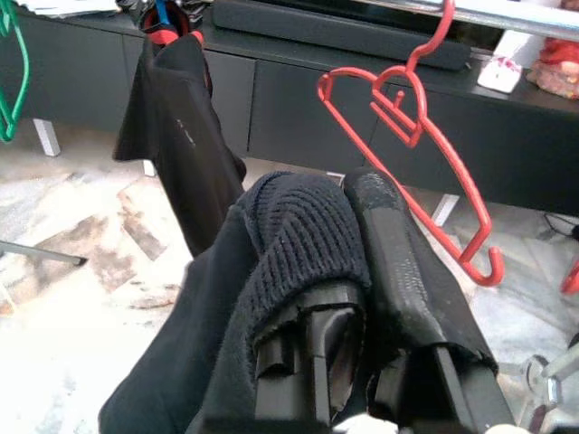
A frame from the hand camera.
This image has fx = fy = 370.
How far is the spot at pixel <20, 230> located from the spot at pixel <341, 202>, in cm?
132.0 cm
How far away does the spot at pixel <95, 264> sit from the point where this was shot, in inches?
41.1 in
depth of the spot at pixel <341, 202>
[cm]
6.9 cm
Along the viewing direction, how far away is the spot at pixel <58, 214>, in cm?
116.8 cm
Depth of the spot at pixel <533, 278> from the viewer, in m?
1.277 m
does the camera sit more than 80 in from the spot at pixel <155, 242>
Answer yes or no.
No
